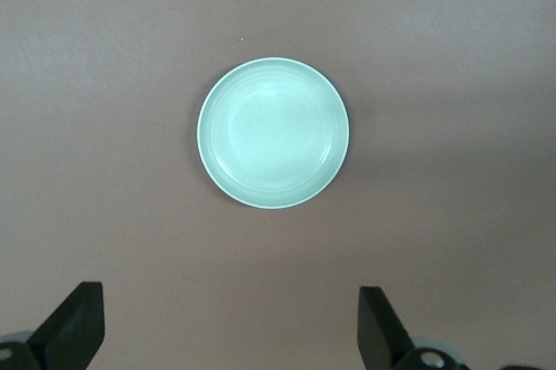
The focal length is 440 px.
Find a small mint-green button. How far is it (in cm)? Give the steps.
Pixel: (273, 125)
Endpoints: (198, 133), (348, 133)
Apparent size = 348 - 198 = 150 px
Actual size ≈ 17.9 cm
Distance = focal length × actual size / apparent size = 440 × 17.9 / 150 = 52.5 cm
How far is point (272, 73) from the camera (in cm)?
51.9
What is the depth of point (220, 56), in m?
0.520
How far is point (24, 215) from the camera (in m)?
0.549
